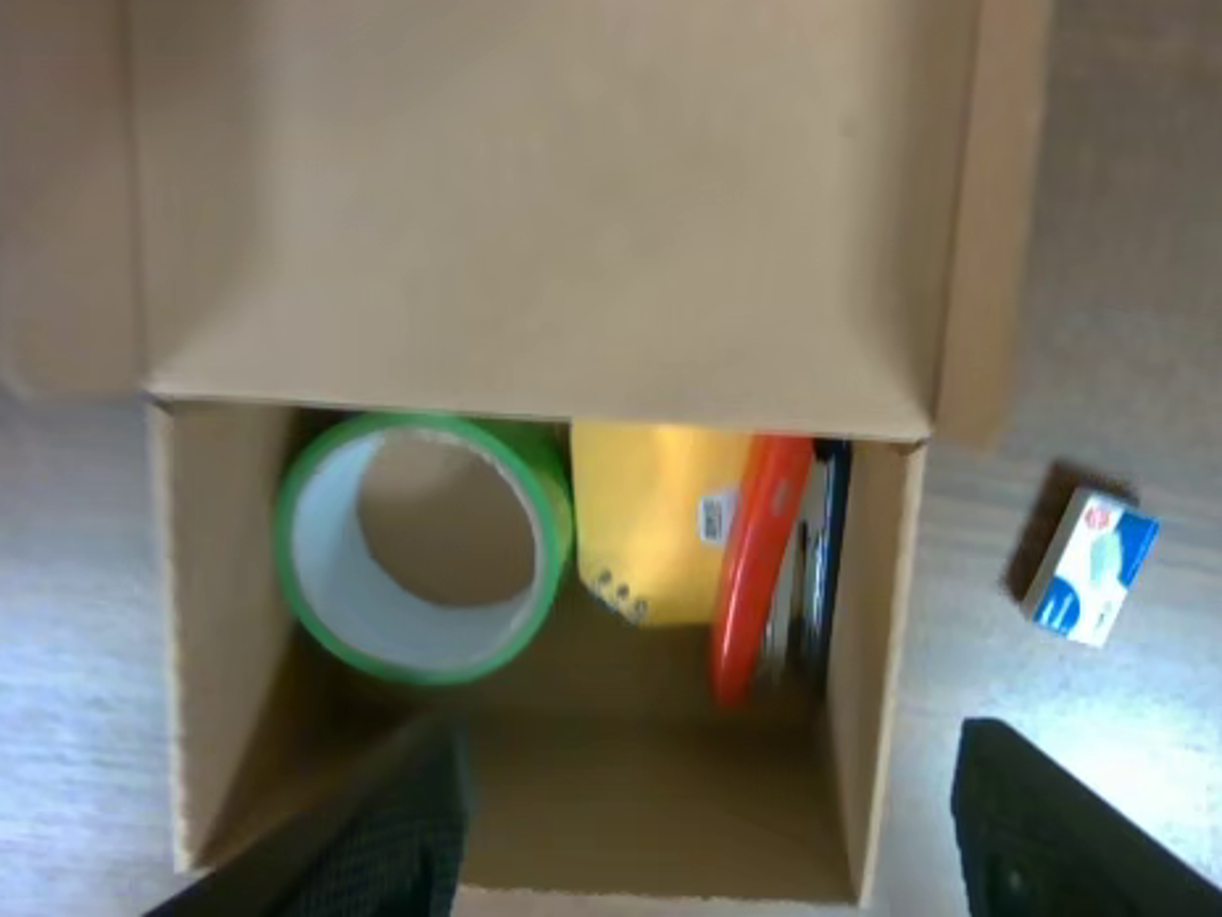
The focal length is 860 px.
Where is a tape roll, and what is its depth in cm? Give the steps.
Pixel: (420, 641)
Endpoints: (275, 549), (570, 549)
Apparent size = 570 - 275 = 295 px
True size ≈ 9.1 cm
Depth = focal length · true size / apparent size = 860 · 9.1 / 295 = 26.5 cm
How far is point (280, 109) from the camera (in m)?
0.196
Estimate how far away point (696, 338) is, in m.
0.207
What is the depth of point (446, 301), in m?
0.205
